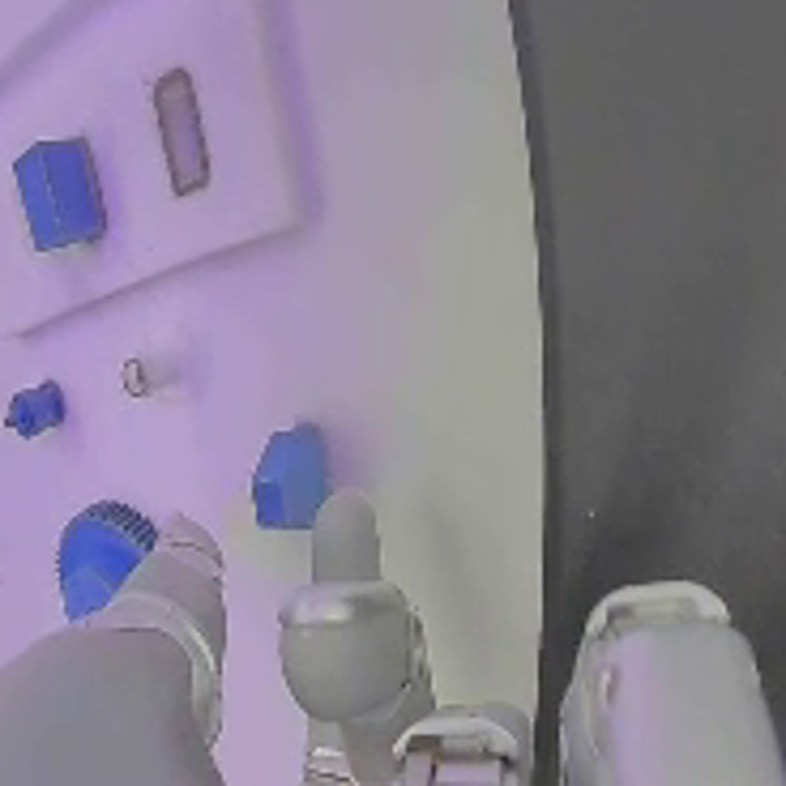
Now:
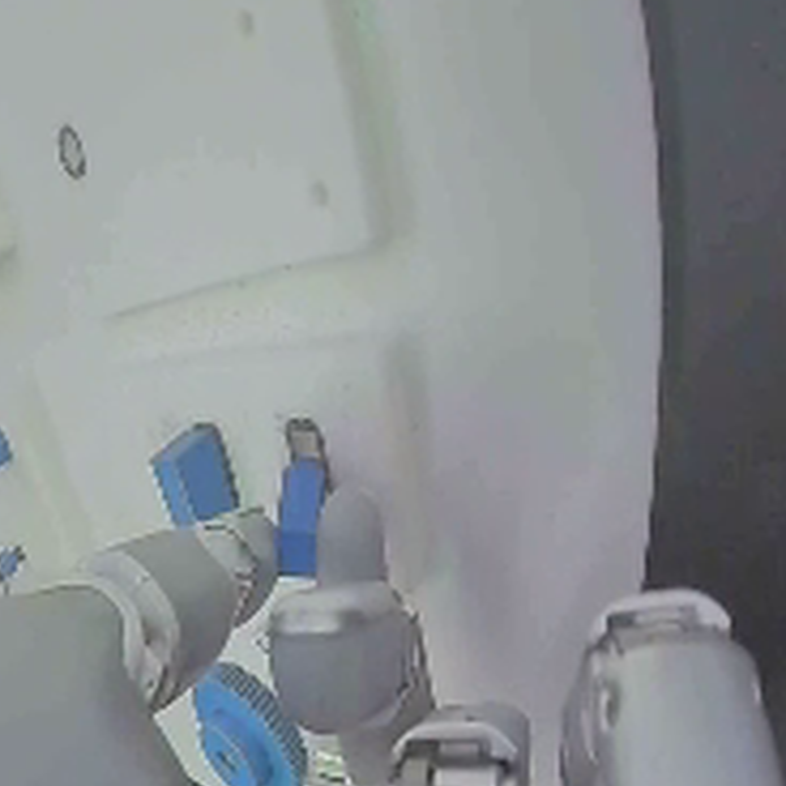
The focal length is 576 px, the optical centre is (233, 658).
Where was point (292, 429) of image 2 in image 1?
[159, 96]
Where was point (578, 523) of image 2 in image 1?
[448, 89]
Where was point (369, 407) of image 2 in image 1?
[235, 34]
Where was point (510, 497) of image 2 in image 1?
[378, 91]
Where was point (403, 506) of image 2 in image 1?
[273, 126]
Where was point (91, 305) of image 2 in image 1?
out of view
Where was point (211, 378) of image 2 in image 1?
[80, 91]
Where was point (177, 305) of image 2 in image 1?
[51, 53]
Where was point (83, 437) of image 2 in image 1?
out of view
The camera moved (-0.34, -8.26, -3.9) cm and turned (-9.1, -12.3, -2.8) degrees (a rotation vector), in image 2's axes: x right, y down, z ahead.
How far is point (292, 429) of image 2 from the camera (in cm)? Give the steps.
Match in image 1: (159, 96)
Lens distortion: too large to triangulate
Estimated depth ≈ 13.6 cm
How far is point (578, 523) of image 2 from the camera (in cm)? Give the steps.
Match in image 1: (448, 89)
Lens distortion: too large to triangulate
Estimated depth ≈ 10.4 cm
